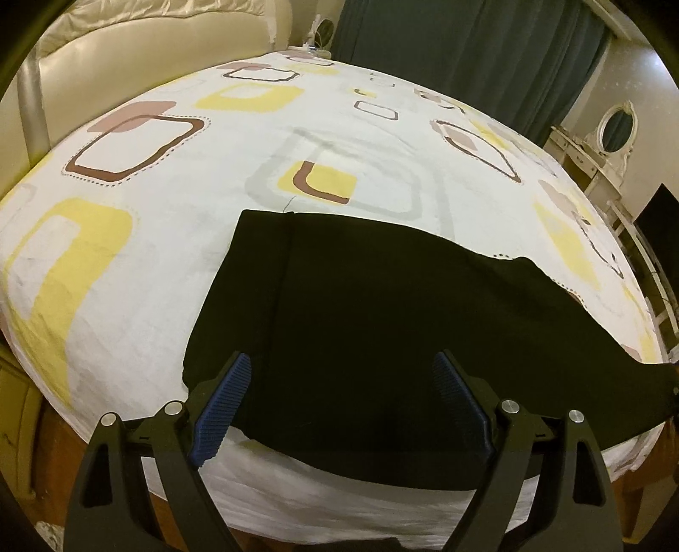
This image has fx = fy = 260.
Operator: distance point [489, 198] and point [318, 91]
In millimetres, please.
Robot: My estimate is 496 millimetres.
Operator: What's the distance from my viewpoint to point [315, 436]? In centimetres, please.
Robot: About 12.0 centimetres from the camera.
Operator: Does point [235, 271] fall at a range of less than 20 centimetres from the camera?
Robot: yes
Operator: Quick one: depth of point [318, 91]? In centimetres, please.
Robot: Roughly 53.5 centimetres from the viewpoint.
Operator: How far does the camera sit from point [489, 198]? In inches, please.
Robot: 14.4 inches or so.
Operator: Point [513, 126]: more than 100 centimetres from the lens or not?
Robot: yes
